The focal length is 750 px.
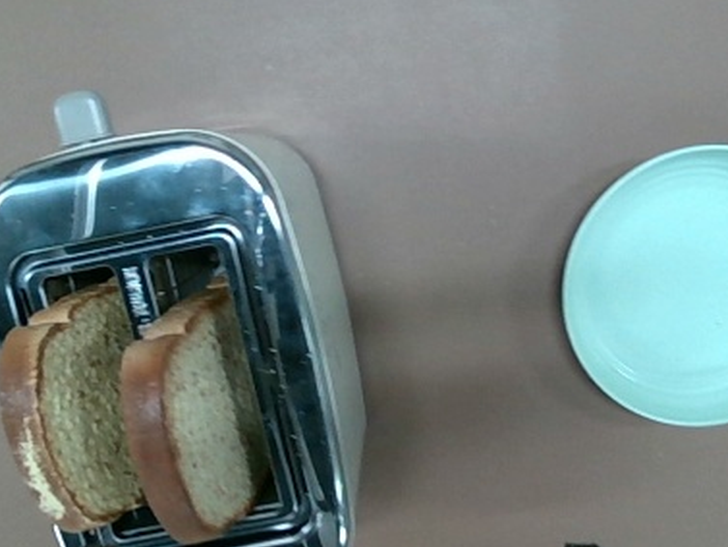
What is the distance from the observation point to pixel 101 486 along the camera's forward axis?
1.147 ft

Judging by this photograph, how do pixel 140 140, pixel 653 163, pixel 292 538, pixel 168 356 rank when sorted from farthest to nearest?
1. pixel 653 163
2. pixel 292 538
3. pixel 140 140
4. pixel 168 356

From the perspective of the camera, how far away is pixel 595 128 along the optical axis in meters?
0.513

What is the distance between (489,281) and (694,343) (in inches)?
6.12

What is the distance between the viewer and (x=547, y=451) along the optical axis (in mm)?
556

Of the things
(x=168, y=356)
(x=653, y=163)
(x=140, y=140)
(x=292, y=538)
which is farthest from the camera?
(x=653, y=163)

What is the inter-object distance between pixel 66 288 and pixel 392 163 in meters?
0.240

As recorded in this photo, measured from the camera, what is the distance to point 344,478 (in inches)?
15.03

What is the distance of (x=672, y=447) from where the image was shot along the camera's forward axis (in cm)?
55.1

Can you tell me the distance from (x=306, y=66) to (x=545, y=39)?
0.538 feet

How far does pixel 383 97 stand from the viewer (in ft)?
1.692

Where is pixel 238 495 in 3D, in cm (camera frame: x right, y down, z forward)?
(-6.2, 10.9, 36.9)

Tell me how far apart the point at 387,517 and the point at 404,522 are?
0.014 metres

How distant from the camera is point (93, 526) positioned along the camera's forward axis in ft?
1.135

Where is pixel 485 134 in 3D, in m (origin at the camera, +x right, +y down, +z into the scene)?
(0.084, -0.096, 0.517)

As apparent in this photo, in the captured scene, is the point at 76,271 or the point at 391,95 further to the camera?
the point at 391,95

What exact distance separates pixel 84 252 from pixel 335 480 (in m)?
0.165

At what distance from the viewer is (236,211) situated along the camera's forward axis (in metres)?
0.349

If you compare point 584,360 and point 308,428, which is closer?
point 308,428

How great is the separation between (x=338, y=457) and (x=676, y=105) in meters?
0.336

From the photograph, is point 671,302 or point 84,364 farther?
point 671,302

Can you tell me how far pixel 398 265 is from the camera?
0.536 meters

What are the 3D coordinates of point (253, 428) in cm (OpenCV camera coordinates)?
(-5.8, 8.1, 39.6)
